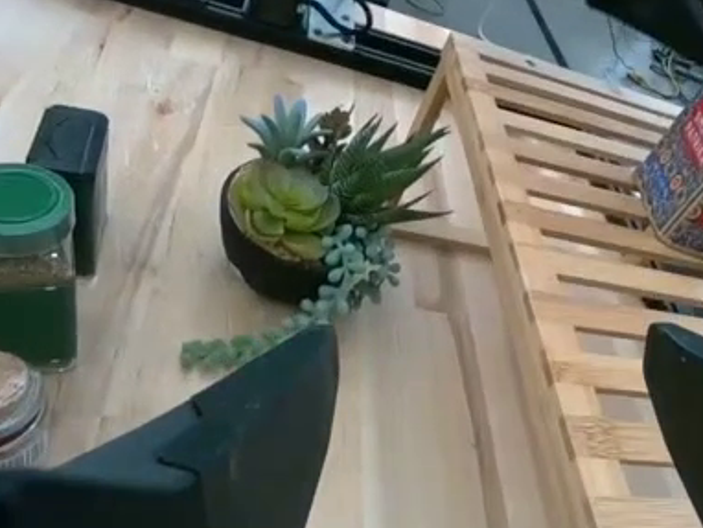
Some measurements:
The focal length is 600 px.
Relative to the jar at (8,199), the gripper is on the right.
From the camera's view, relative to the jar, the potted green plant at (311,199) is on the right.
